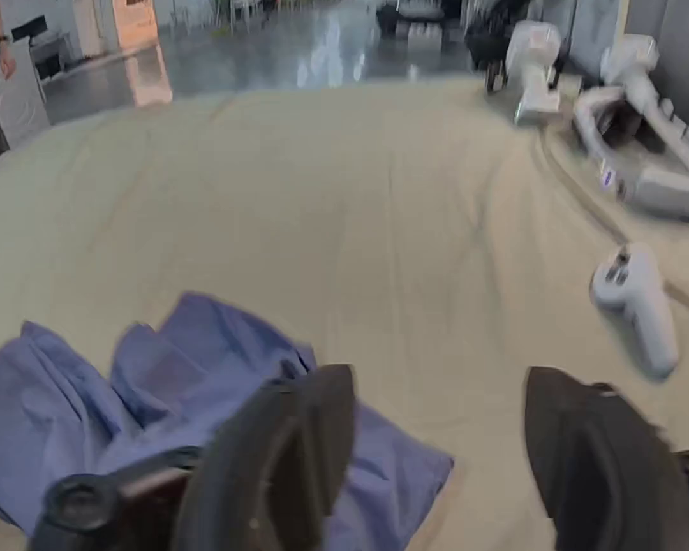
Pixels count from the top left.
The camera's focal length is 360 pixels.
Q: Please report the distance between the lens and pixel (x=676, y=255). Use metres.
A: 0.291 metres.
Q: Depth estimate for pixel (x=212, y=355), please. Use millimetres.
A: 309 millimetres.
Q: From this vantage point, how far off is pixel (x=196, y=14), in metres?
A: 4.979 metres.
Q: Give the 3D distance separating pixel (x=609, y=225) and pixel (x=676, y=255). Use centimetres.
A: 9.3 centimetres.
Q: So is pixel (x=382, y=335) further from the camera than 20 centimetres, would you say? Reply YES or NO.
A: YES.
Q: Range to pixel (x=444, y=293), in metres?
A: 0.324 metres.
